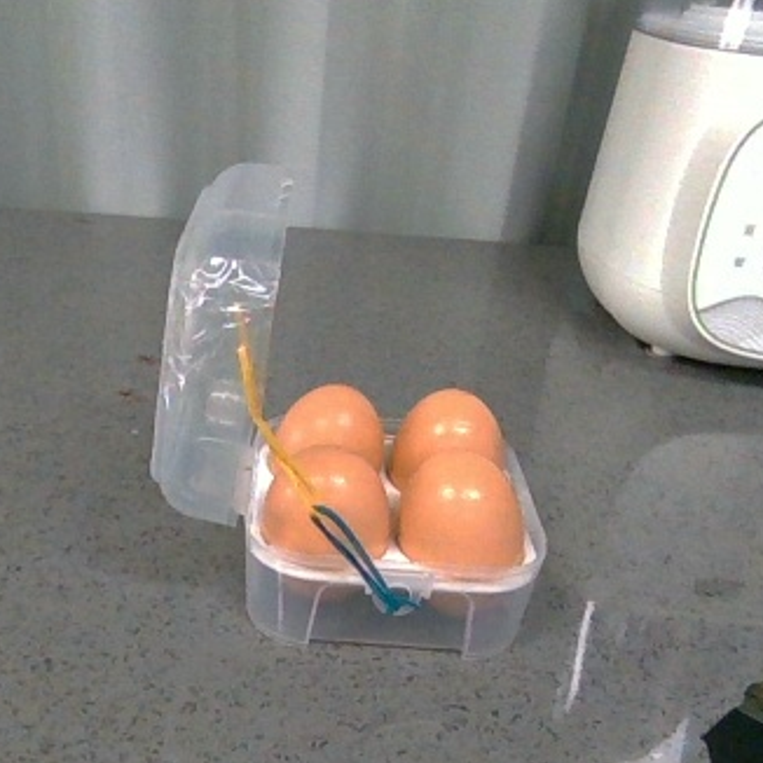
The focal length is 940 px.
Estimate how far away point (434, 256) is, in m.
0.710
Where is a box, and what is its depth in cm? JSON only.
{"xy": [211, 466], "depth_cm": 30.1}
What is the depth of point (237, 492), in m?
0.309
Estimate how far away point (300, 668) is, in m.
0.305
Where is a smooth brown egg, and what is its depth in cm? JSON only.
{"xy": [450, 420], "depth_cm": 33.0}
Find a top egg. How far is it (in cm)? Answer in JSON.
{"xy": [331, 415], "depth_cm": 33.1}
